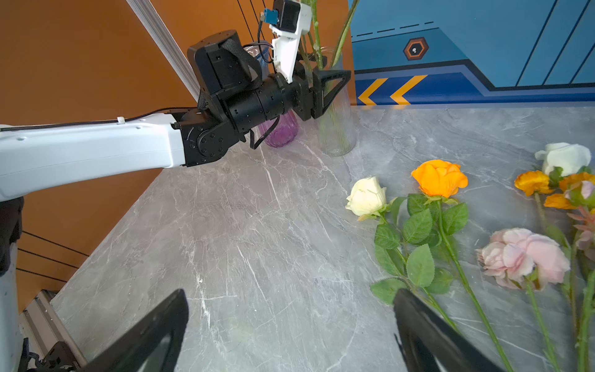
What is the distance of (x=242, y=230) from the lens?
1.485 ft

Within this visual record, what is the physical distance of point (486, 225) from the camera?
313mm

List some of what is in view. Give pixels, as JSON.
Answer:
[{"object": "vase", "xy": [337, 128]}]

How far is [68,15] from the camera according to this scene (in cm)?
52.9

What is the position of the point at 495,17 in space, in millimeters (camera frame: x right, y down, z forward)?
(362, -266, 367)

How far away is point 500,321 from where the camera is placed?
0.824 feet

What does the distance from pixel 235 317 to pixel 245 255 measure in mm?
98

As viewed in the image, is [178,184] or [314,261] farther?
[178,184]

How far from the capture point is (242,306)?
14.16 inches

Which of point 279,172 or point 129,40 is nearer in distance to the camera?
point 279,172

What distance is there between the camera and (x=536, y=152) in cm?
35.1

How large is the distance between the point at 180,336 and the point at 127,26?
0.862 metres

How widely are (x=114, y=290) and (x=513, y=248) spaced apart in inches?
28.22

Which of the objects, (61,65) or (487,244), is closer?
(487,244)

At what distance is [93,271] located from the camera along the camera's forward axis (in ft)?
1.733

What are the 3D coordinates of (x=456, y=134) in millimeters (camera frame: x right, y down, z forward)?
(336, -86, 422)

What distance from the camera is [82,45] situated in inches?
21.97

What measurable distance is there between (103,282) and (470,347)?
687 mm
